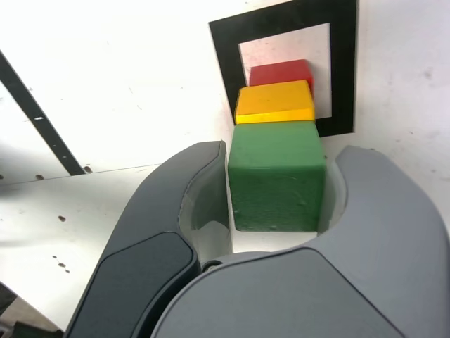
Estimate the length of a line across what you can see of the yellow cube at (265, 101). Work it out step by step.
Real size: about 4.0 cm
Edges: (237, 103), (312, 100)
Size in pixels = sqrt((312 - 237)^2 + (103 - 100)^2) = 75 px
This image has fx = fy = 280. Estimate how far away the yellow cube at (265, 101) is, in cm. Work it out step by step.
Distance = focal length * real size / size in pixels = 280 * 4.0 / 75 = 14.9 cm
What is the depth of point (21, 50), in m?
0.22
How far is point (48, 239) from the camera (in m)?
0.38
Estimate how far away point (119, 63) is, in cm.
21.5
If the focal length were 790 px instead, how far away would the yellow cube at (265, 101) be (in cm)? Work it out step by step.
Distance = focal length * real size / size in pixels = 790 * 4.0 / 75 = 42.1 cm
